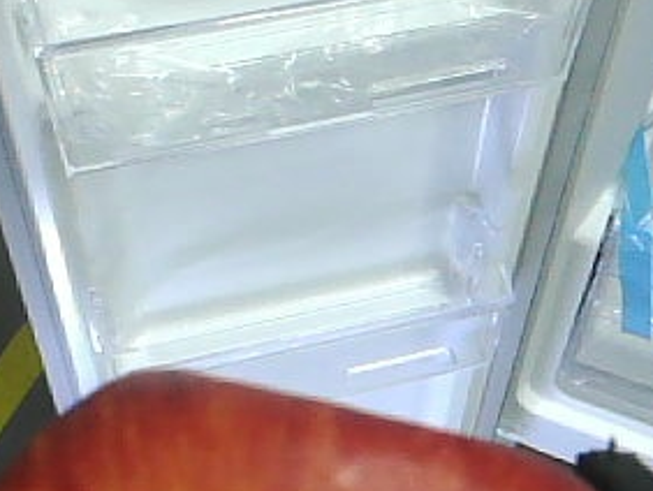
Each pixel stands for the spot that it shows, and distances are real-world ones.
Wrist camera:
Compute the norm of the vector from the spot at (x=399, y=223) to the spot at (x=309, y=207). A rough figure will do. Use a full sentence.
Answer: Between the spot at (x=399, y=223) and the spot at (x=309, y=207), the distance is 79 millimetres.
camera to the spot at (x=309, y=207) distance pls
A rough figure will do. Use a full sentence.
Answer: The spot at (x=309, y=207) is at a depth of 763 millimetres.
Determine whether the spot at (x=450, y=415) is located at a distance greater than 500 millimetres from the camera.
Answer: yes
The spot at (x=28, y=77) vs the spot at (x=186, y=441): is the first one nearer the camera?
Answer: no
